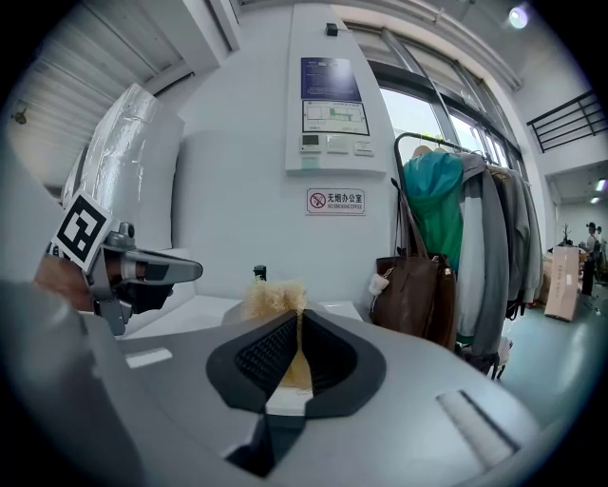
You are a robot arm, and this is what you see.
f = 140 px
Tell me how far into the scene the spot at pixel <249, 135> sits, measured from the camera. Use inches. 22.6
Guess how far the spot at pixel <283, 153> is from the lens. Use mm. 575
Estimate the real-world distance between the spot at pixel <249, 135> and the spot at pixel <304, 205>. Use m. 0.445
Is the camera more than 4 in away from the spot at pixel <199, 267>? yes
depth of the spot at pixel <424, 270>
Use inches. 11.0
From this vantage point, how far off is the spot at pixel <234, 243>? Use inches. 23.4
